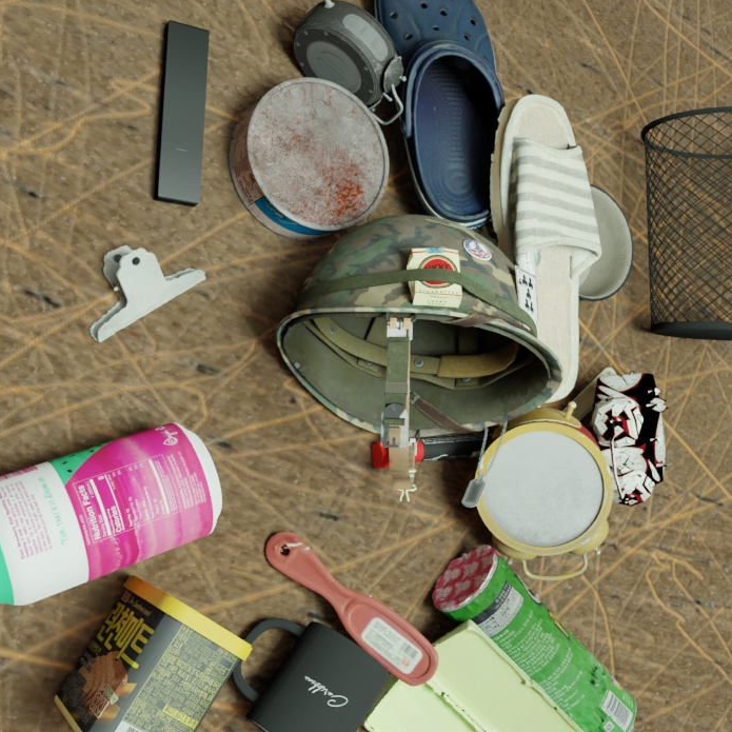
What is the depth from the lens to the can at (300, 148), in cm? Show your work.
Edges: (307, 77), (307, 238)
True size across the line of sight: about 13.7 cm
Size in pixels = 238 - 77 = 161 px
Focal length: about 970 px
Distance = focal length * true size / size in pixels = 970 * 13.7 / 161 = 82.5 cm
